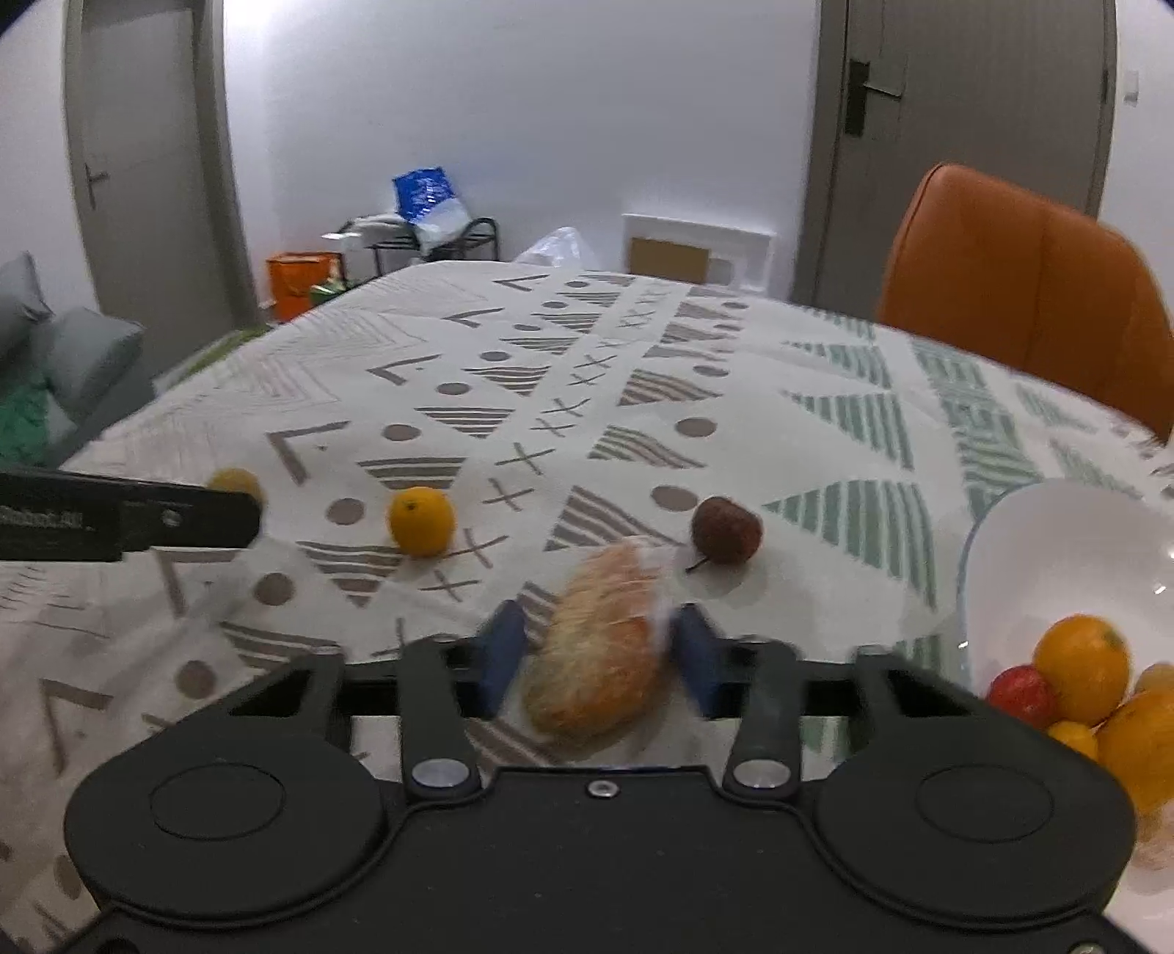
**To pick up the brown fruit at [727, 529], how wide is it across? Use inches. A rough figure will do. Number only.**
1

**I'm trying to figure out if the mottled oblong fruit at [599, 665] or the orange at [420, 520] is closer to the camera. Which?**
mottled oblong fruit

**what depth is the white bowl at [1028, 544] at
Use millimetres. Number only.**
158

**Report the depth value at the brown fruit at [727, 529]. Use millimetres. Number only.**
184

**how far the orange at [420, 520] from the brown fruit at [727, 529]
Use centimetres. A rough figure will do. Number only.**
11

